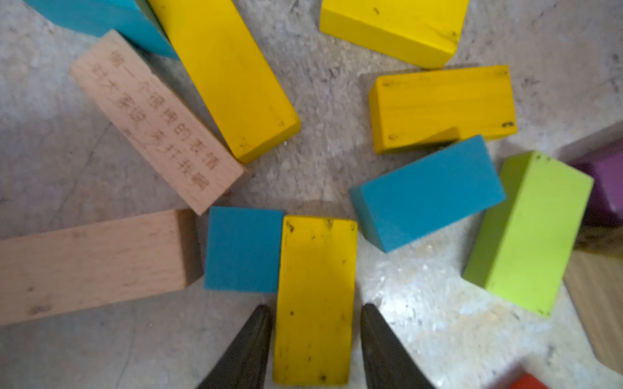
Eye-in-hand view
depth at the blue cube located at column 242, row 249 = 8.5 centimetres.
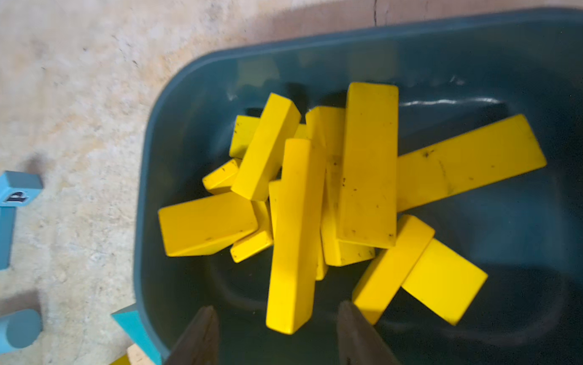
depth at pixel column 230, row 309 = 19.8 centimetres.
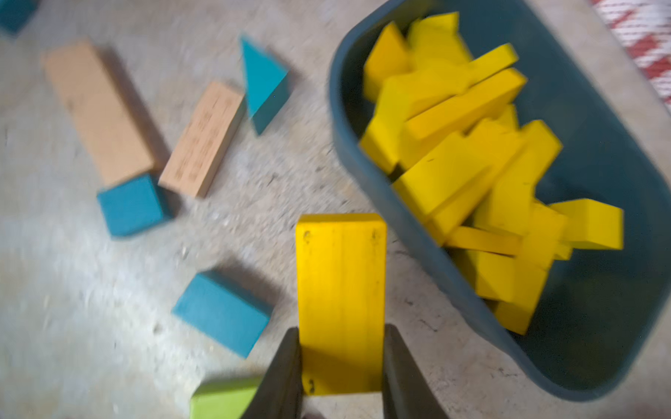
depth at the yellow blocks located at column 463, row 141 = 15.2 centimetres.
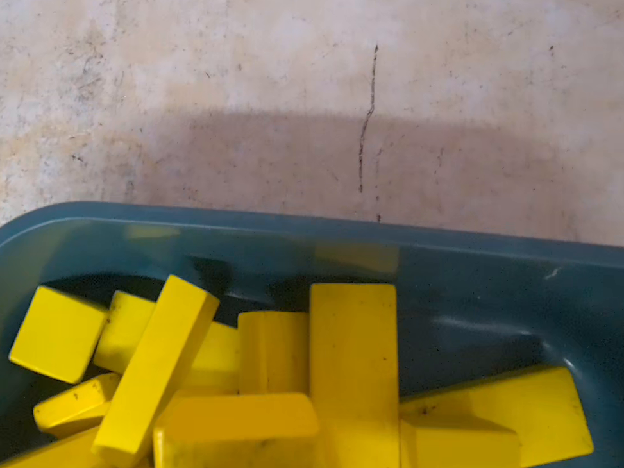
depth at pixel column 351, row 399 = 14.9 centimetres.
